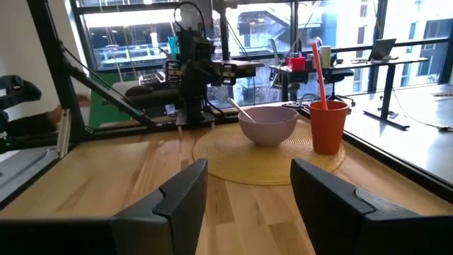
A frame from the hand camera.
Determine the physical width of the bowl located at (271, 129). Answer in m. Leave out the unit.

0.126

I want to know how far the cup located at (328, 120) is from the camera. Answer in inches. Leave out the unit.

18.7

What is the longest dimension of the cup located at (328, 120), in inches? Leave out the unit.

4.9

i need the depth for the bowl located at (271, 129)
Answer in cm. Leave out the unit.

51.4

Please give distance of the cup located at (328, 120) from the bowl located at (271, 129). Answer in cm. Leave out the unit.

11.9

